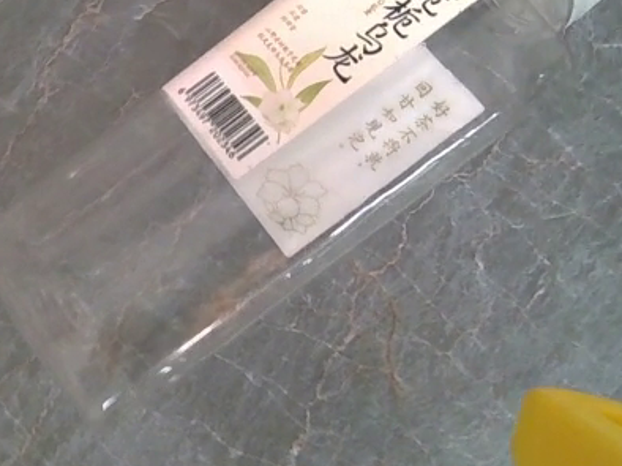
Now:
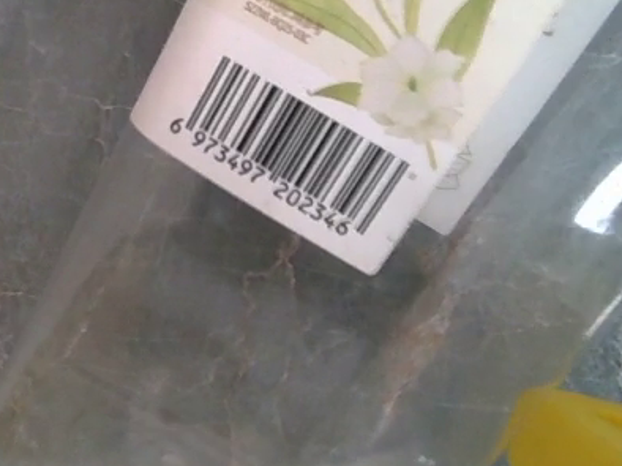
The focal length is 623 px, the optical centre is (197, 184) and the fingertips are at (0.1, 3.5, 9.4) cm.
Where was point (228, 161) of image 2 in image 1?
[196, 112]
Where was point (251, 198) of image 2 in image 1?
[200, 130]
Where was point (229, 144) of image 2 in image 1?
[200, 105]
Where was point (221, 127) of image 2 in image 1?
[200, 97]
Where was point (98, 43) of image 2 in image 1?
[151, 63]
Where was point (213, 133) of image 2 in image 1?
[195, 98]
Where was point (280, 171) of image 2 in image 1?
[216, 122]
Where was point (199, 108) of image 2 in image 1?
[194, 87]
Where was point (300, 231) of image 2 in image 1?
[212, 150]
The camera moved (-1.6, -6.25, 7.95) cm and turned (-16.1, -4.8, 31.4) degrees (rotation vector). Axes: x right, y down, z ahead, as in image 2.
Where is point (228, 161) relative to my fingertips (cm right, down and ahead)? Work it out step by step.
In image 1: (196, 112)
Lens distortion: small
Without the rotation = (196, 112) rotated by (16.1, 4.8, -31.4) degrees = (158, -70)
Disparity in y = -70 - 161 = -231 px
Pixels from centre = -70 - 184 = -254 px
Depth = (focal length * move down - pixels from centre * move ahead) / disparity = (623 * (-6.25) - (-254) * 7.95) / (-231) = (-3893.75 - (-2019.3)) / (-231) = -1874.45 / (-231) = 8.1 cm
Right of the camera = (x - centre x) * depth / focal length = (228 - 197) * 8.1 / 623 = 0.4 cm
Down from the camera = (y - centre y) * depth / focal length = (161 - 184) * 8.1 / 623 = -0.3 cm
From the fingertips = (right, down, depth) - fingertips = (0.4, -0.3, 8.1) - (0.1, 3.5, 9.4) = (0.3, -3.8, -1.3) cm
Would closing now pinch that exact spot? no
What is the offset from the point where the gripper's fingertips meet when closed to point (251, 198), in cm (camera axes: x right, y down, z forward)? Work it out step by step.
In image 1: (200, 130)
Lens distortion: small
Without the rotation = (200, 130) rotated by (16.1, 4.8, -31.4) degrees = (172, -55)
Disparity in y = -55 - 198 = -253 px
Pixels from centre = -55 - 184 = -239 px
Depth = (focal length * move down - pixels from centre * move ahead) / disparity = (623 * (-6.25) - (-239) * 7.95) / (-253) = (-3893.75 - (-1900.05)) / (-253) = -1993.7 / (-253) = 7.9 cm
Right of the camera = (x - centre x) * depth / focal length = (251 - 197) * 7.9 / 623 = 0.7 cm
Down from the camera = (y - centre y) * depth / focal length = (198 - 184) * 7.9 / 623 = 0.2 cm
From the fingertips = (right, down, depth) - fingertips = (0.7, 0.2, 7.9) - (0.1, 3.5, 9.4) = (0.6, -3.3, -1.5) cm
Would closing now pinch that exact spot? no
